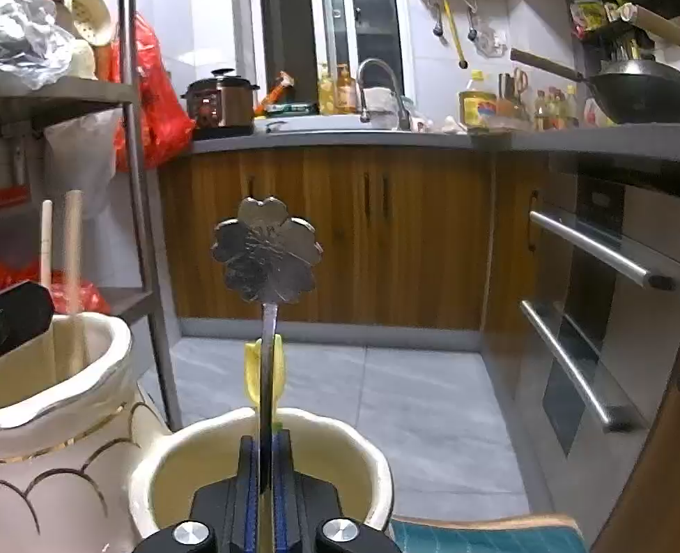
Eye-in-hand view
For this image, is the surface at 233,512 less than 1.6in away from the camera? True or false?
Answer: false
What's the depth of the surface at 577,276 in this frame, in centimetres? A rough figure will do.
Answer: around 73cm
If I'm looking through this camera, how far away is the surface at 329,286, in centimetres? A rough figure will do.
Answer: around 155cm
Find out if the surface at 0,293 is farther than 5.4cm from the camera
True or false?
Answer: true
